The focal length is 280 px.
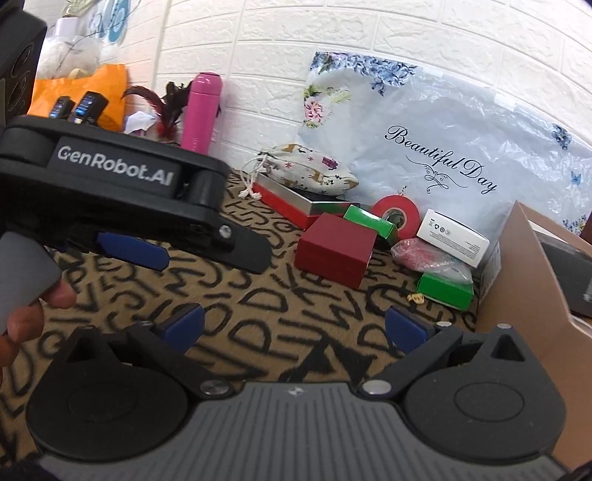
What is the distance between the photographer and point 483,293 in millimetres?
261

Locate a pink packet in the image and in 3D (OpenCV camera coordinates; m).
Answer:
[421,255], at (0.131, 0.014, 0.273)

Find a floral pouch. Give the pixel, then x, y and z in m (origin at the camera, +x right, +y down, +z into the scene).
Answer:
[310, 168], at (0.017, -0.102, 0.372)

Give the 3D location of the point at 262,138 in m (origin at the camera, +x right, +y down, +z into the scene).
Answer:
(-0.067, -0.200, 0.498)

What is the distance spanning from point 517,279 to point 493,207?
174mm

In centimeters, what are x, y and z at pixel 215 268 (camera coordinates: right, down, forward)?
(-7.8, 2.4, 25.3)

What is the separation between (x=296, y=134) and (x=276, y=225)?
0.661 feet

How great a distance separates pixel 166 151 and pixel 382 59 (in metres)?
0.386

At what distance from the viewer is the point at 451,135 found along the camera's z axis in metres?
0.305

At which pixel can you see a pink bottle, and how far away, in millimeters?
[202, 111], 473 millimeters

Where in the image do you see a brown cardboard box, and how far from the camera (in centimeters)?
(532, 296), 12.6 centimeters

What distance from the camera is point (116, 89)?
2.061 ft

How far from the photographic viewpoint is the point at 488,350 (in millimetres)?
64

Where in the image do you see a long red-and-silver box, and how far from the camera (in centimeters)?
(285, 200), 36.6 centimeters

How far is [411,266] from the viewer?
0.281 meters

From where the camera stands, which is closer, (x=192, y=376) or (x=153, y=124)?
(x=192, y=376)

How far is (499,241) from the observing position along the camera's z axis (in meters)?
0.279

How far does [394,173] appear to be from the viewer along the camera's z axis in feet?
1.231

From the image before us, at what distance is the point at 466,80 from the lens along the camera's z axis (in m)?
0.281

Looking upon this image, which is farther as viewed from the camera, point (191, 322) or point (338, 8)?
point (338, 8)

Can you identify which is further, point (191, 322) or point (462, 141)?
point (462, 141)

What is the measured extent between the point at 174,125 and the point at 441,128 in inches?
22.37

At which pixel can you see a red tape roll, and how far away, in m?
[395,215], 0.372 m
